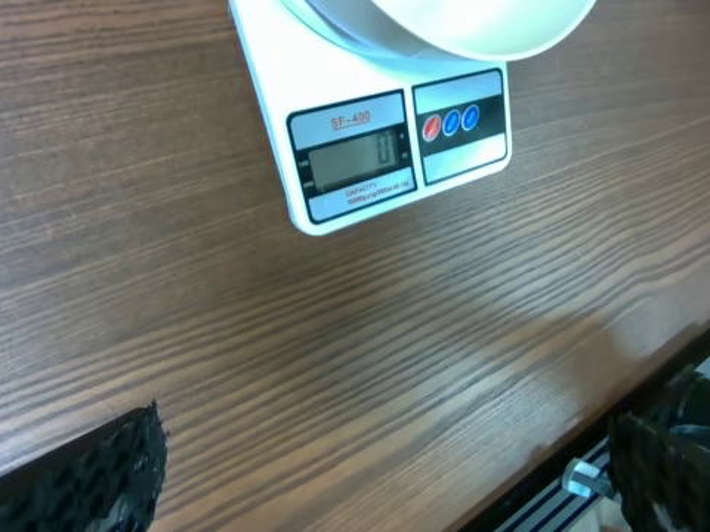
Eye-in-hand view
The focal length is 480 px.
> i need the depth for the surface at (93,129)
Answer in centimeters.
Around 21.1 cm.
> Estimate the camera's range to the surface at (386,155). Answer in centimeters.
Around 25.6 cm.
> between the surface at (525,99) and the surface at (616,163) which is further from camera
The surface at (616,163).
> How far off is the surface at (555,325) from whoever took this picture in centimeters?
Around 36.7 cm.
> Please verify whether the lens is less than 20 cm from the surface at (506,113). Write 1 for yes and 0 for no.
0
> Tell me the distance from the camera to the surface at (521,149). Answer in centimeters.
Around 32.4 cm.
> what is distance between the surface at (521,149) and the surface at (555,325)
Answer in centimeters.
Around 14.2 cm.
